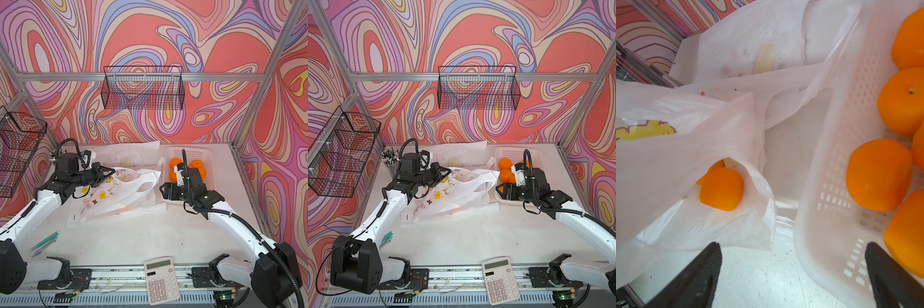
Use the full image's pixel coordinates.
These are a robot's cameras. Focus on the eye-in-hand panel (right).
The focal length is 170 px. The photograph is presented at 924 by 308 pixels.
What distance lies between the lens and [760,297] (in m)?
0.269

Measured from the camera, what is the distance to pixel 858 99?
191mm

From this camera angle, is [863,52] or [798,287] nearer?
[863,52]

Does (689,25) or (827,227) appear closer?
(827,227)

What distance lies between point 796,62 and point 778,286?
0.374 metres

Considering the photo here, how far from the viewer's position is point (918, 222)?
0.134m

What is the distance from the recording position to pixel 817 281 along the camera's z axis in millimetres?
140

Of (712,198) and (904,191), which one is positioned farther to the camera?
(712,198)

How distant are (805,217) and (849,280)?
0.192 feet

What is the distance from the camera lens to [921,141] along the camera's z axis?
162 millimetres

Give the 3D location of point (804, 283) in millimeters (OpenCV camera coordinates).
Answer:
(50, 170, 239)

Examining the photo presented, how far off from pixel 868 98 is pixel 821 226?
15.7 cm

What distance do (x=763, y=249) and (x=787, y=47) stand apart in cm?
37.5

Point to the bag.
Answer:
[634, 165]

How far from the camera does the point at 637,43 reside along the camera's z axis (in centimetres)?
64.6

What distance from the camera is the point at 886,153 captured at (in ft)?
0.544

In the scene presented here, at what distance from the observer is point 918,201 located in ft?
0.465

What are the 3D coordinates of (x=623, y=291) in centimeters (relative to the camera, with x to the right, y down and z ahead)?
(-33.8, 30.2, 45.2)

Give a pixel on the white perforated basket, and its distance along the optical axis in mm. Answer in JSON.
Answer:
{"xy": [831, 186], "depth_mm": 179}
